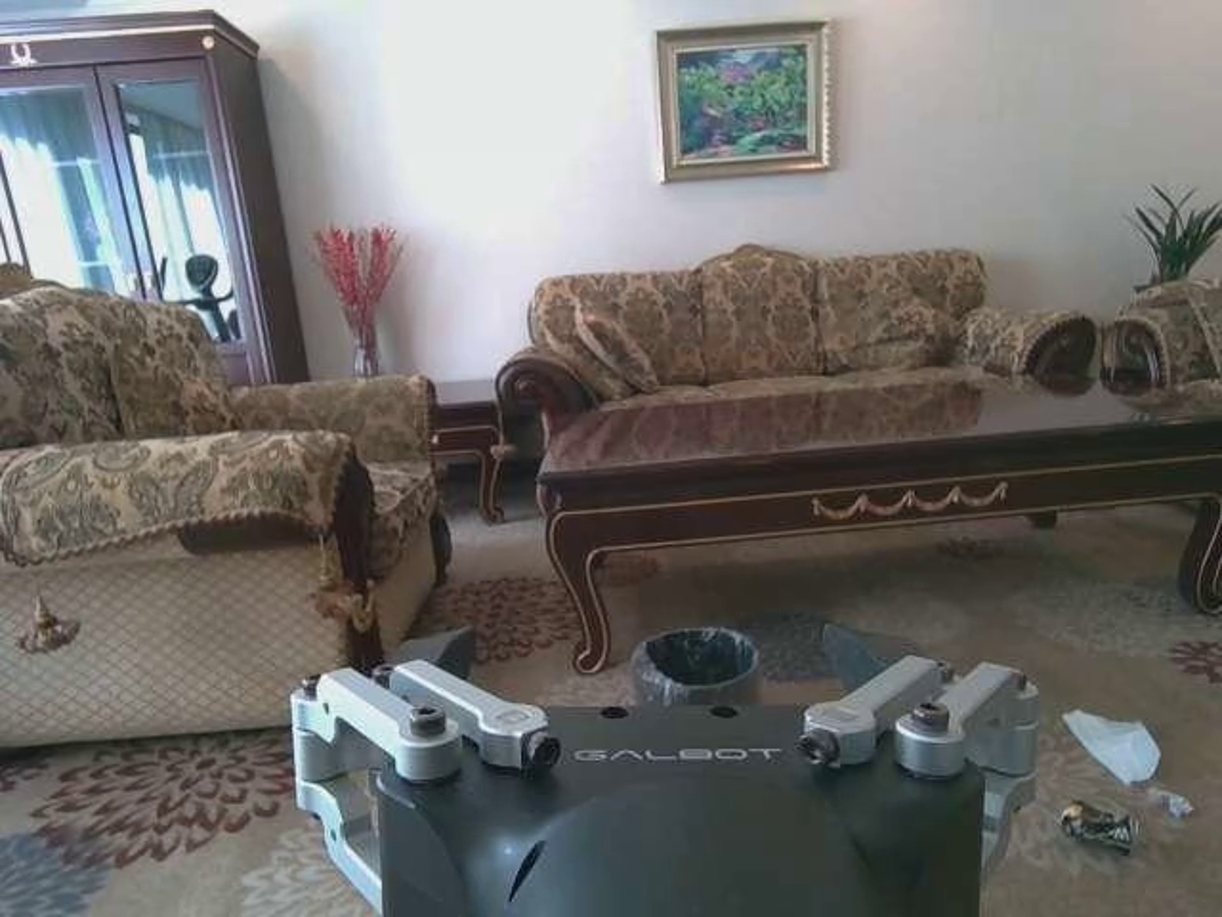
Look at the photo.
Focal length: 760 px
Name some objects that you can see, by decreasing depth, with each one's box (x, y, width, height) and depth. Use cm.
1. vase with red flowers: [313, 225, 90, 151]; 345.5 cm
2. gold framed painting: [657, 21, 174, 160]; 343.2 cm
3. green potted plant: [1128, 185, 94, 102]; 338.8 cm
4. beige floral sofa: [498, 245, 600, 183]; 335.7 cm
5. brown wooden cabinet: [0, 13, 307, 371]; 304.8 cm
6. wooden side table: [433, 380, 81, 143]; 291.3 cm
7. beige floral sofa: [1104, 279, 118, 109]; 249.4 cm
8. brown wooden coffee table: [538, 380, 684, 292]; 167.0 cm
9. black trash can: [630, 629, 128, 76]; 140.2 cm
10. beige floral sofa: [0, 266, 449, 481]; 136.7 cm
11. white crumpled tissue: [1062, 711, 99, 74]; 131.0 cm
12. clear plastic scrap: [1148, 787, 47, 33]; 119.8 cm
13. crushed metal can: [1060, 800, 78, 56]; 114.5 cm

